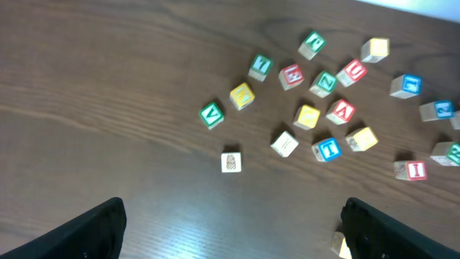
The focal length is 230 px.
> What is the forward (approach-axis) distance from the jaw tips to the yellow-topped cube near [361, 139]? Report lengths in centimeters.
26.3
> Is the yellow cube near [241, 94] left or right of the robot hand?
right
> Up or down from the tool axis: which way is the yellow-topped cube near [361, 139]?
down
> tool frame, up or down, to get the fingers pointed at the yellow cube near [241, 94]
down
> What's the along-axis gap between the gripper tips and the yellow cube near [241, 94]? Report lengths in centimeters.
29.8
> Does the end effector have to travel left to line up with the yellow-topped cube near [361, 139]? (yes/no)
no
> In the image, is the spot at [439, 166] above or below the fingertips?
above
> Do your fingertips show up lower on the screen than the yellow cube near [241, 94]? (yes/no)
yes
